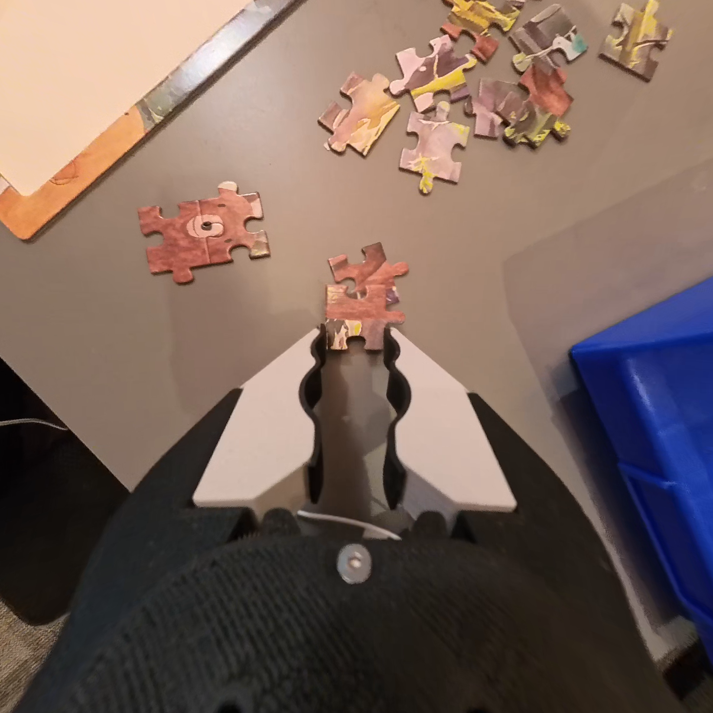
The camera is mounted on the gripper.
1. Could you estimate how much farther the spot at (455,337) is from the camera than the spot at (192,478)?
10.2 cm.
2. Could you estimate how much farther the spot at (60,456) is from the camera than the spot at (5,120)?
6.0 cm.
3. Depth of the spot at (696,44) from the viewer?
Its depth is about 17.4 cm.
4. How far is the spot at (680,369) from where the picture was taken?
The depth is 17.5 cm.
